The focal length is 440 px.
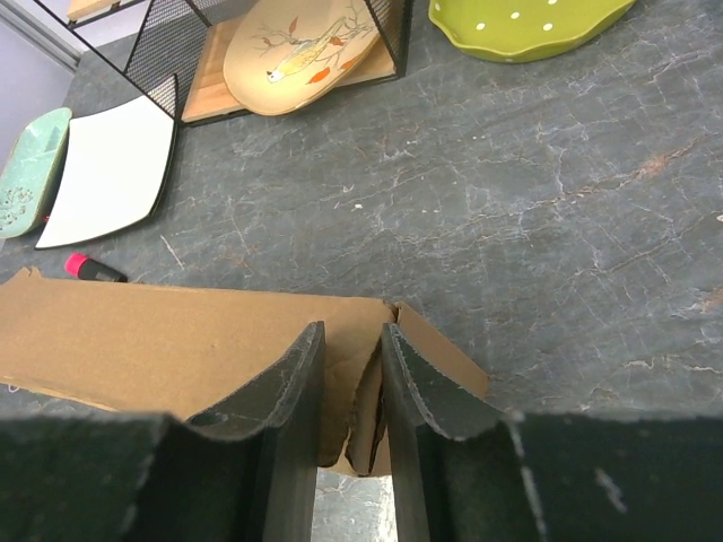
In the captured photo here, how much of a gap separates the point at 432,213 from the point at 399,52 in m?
0.177

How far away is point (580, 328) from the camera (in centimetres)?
29.3

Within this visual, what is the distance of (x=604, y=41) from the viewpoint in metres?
0.355

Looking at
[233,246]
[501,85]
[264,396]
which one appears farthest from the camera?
[233,246]

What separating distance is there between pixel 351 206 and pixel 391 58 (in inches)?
5.88

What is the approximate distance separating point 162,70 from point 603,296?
0.646 meters

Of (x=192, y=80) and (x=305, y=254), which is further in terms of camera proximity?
(x=192, y=80)

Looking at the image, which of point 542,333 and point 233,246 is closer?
point 542,333

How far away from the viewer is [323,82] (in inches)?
17.20

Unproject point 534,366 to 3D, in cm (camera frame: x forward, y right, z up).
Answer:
(29.7, 11.8, -6.3)

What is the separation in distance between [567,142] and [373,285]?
0.189m

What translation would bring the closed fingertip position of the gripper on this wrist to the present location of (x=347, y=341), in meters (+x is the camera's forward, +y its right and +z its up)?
(0.002, -0.002, -0.003)

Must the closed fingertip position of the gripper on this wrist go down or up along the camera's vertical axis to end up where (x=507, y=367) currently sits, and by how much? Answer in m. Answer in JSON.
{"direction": "down", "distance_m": 0.045}

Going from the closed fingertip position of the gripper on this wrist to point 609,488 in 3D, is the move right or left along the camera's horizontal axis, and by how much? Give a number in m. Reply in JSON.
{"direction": "right", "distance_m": 0.019}

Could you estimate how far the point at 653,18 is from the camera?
34.4cm

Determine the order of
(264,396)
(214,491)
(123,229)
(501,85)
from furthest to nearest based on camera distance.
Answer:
(123,229), (501,85), (264,396), (214,491)

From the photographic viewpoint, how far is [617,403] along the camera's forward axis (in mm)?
270

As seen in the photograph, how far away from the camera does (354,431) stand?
0.135 meters

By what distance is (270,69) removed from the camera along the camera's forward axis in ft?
1.594

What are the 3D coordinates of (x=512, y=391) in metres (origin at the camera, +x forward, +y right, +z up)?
(0.298, 0.103, -0.080)

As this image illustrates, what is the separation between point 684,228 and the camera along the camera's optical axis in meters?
0.286

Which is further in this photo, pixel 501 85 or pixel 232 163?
pixel 232 163

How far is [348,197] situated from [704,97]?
0.916 feet

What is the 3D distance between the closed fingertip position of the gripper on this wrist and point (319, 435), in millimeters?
37

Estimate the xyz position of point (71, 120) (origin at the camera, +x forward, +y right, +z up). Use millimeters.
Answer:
(645, -425, 225)

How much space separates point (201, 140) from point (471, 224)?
361mm

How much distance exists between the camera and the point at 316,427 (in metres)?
0.118
